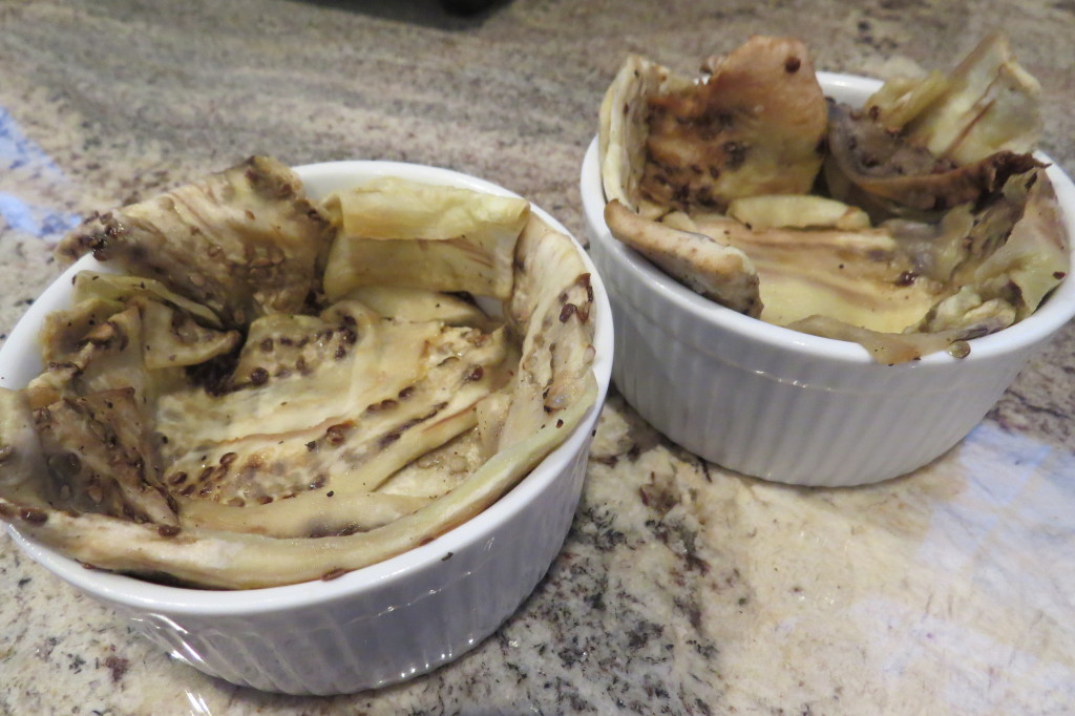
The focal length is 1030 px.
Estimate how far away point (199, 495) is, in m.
0.167
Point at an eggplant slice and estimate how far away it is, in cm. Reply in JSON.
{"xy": [218, 240], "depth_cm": 18.2}
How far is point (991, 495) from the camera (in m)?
0.194
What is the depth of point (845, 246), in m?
0.192
